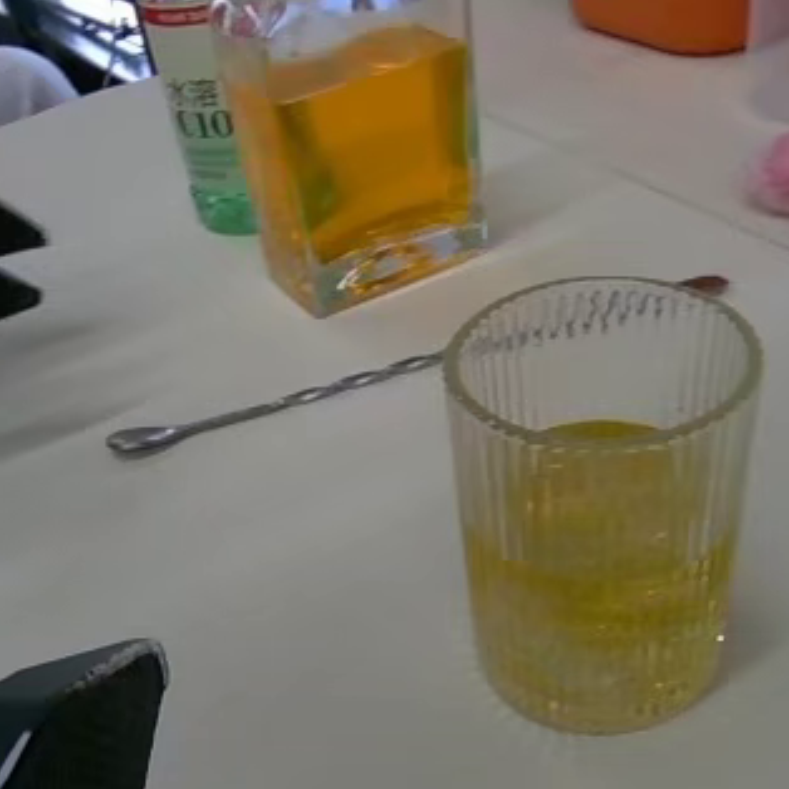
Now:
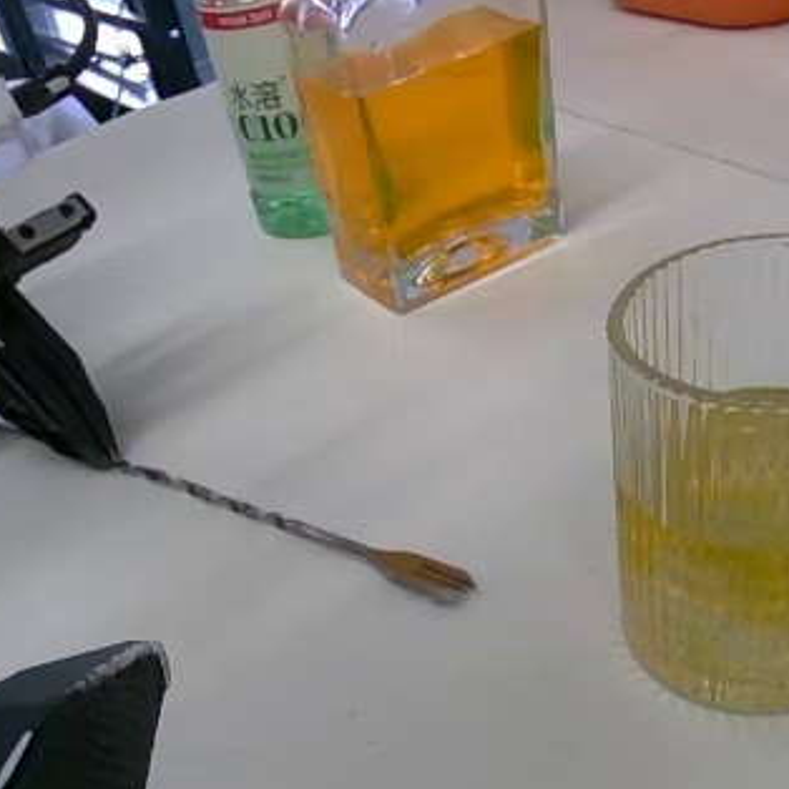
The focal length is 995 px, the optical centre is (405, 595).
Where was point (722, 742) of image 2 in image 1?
[557, 759]
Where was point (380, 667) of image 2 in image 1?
[247, 666]
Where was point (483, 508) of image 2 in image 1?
[368, 517]
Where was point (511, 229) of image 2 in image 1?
[436, 241]
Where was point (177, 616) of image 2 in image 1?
[60, 605]
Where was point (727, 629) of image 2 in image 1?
[560, 652]
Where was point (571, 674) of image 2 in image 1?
[426, 685]
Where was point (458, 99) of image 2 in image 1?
[381, 113]
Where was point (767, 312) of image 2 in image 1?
[620, 351]
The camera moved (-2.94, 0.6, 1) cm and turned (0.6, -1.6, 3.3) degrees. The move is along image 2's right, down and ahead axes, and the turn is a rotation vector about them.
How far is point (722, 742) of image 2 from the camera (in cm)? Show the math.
In image 1: (557, 759)
Lens distortion: small
With the camera's turn undone = (557, 759) rotated by (-0.6, 1.6, -3.3) degrees = (595, 761)
Shift in x = 595 - 722 = -127 px
Pixels from centre = 595 - 405 = 190 px
Depth = (focal length · move right - pixels from centre · move ahead) / shift = (995 · (-2.94) - 190 · 1) / (-127) = (-2925.3 - 190) / (-127) = -3115.3 / (-127) = 24.5 cm
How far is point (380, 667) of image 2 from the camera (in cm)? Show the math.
In image 1: (247, 666)
Lens distortion: small
With the camera's turn undone = (247, 666) rotated by (-0.6, 1.6, -3.3) degrees = (280, 684)
Shift in x = 280 - 380 = -100 px
Pixels from centre = 280 - 405 = -125 px
Depth = (focal length · move right - pixels from centre · move ahead) / shift = (995 · (-2.94) - (-125) · 1) / (-100) = (-2925.3 - (-125)) / (-100) = -2800.3 / (-100) = 28.0 cm
